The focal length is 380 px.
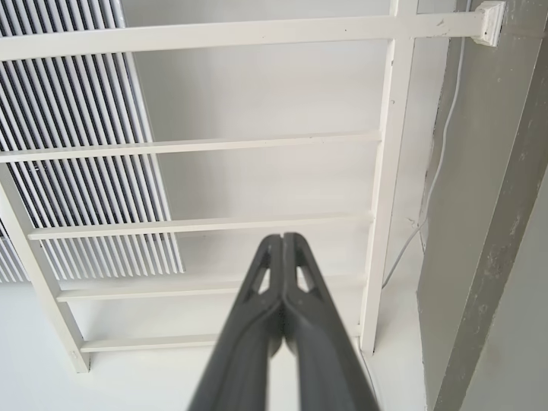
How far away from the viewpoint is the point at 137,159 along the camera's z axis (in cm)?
80.7

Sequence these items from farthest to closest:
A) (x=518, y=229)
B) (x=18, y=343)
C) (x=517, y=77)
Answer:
(x=18, y=343), (x=518, y=229), (x=517, y=77)

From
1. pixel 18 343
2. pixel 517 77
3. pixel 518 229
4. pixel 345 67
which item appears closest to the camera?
pixel 517 77

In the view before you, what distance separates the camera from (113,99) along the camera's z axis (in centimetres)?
76.8

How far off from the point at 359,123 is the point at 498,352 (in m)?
0.652

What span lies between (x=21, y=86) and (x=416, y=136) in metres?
0.946

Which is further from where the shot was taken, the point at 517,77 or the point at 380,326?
the point at 380,326

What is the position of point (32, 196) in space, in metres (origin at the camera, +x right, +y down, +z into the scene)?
(-0.556, -0.021, 0.845)

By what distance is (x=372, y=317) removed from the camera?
1.025 metres

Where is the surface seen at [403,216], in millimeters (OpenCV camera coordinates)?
(394, 35, 1138)

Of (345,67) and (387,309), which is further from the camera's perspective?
(387,309)

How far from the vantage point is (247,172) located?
1.083m

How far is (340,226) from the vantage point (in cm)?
115.3

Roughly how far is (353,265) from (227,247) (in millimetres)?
408

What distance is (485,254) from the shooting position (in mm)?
755

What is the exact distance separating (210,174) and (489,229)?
71.4 cm

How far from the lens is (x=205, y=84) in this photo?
970mm

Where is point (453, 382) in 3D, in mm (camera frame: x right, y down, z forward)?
(468, 463, 960)

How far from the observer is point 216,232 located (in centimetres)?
116.4

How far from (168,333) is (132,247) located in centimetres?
31.3

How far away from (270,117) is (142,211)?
41.8cm

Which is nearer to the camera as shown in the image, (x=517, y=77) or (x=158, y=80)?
(x=517, y=77)

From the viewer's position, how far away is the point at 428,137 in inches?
40.31
